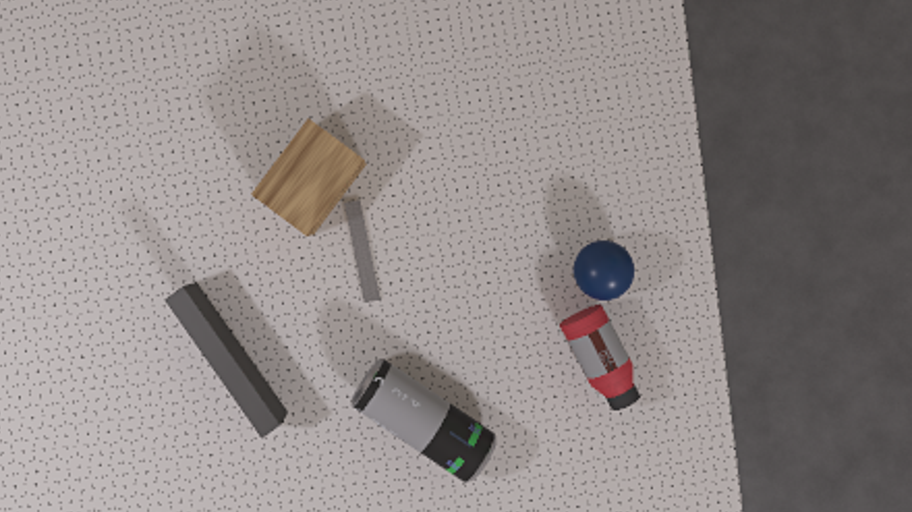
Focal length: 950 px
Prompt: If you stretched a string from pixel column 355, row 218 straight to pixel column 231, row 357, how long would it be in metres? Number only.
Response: 0.176

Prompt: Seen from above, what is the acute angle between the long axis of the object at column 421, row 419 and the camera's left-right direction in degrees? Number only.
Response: 34

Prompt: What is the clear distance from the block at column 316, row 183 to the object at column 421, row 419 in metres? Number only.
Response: 0.132

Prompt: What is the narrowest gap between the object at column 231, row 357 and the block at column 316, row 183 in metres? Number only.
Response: 0.103

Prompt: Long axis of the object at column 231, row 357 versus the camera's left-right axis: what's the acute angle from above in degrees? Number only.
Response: 54

